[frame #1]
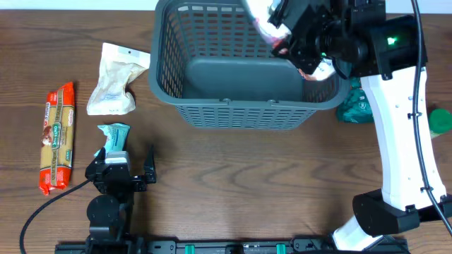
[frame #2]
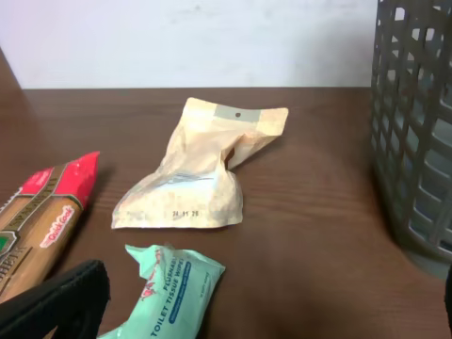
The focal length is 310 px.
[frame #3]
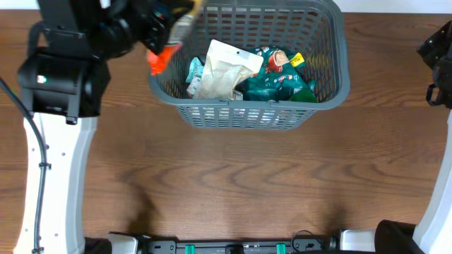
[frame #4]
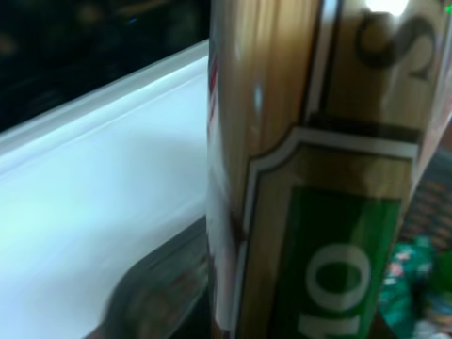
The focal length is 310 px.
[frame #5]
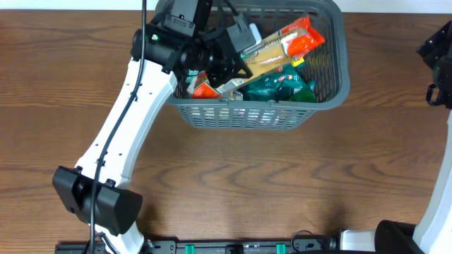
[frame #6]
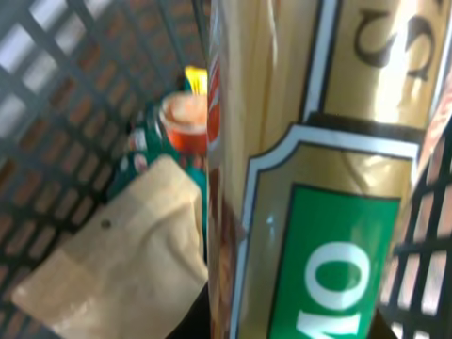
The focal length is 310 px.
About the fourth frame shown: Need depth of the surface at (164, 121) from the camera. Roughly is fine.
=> Approx. 51 cm.
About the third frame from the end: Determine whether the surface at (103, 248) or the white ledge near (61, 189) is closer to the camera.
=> The white ledge near (61, 189).
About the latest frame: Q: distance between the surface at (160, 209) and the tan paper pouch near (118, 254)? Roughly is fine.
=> Approx. 5 cm.
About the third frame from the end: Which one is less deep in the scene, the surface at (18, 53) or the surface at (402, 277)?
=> The surface at (402, 277).
